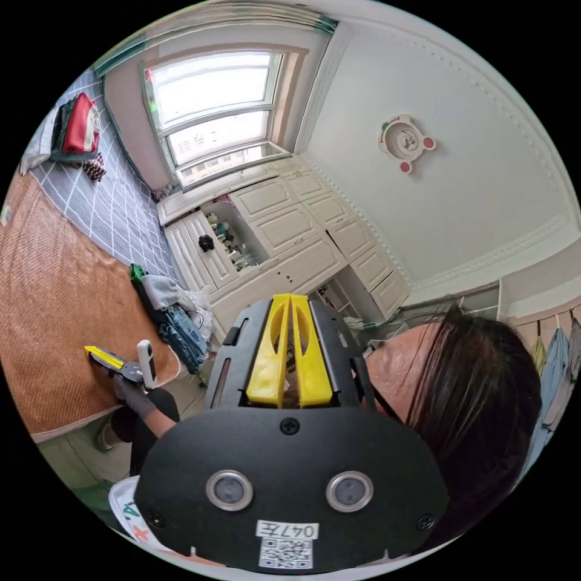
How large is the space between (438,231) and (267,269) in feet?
9.533

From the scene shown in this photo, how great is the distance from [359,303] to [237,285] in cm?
233.5

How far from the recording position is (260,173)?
9.095ft

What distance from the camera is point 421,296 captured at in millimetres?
2852

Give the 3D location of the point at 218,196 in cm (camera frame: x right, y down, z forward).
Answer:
(-125.1, -167.7, 247.5)

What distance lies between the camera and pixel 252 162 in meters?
2.624

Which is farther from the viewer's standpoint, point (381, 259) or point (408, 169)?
point (381, 259)

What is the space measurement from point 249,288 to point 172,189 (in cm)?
249.8

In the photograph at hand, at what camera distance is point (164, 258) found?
6.394 ft

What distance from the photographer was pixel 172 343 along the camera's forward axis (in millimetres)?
1071

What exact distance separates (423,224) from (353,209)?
1.488 m

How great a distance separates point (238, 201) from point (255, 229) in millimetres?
641

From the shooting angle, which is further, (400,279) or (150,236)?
(400,279)

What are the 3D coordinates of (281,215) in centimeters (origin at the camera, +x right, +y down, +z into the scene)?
(-17.8, -135.7, 272.6)

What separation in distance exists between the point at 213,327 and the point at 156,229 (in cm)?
176.2

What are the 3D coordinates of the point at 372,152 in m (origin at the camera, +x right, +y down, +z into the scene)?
(1.391, -2.470, 2.139)

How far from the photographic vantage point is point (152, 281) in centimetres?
104.3

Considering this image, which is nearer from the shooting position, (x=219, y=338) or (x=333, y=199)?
(x=219, y=338)

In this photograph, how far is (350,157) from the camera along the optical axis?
98.91 inches

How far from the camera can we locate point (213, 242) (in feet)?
7.770

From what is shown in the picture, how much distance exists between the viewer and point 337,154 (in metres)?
2.646
